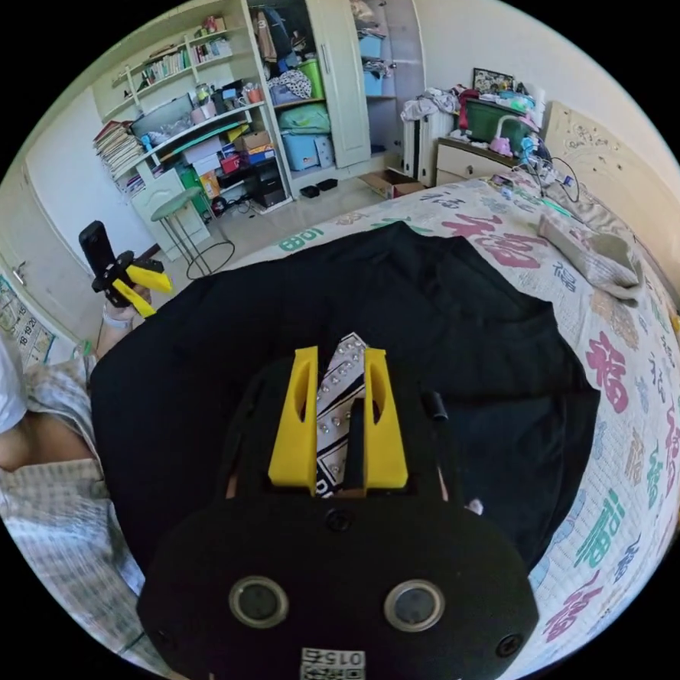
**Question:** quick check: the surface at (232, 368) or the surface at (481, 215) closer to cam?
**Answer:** The nearer one is the surface at (232, 368).

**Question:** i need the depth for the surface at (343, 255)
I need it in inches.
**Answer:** About 12.2 inches.

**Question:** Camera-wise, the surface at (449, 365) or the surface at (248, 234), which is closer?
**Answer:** The surface at (449, 365) is closest.

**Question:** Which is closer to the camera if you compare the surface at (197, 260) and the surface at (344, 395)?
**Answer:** The surface at (344, 395) is in front.

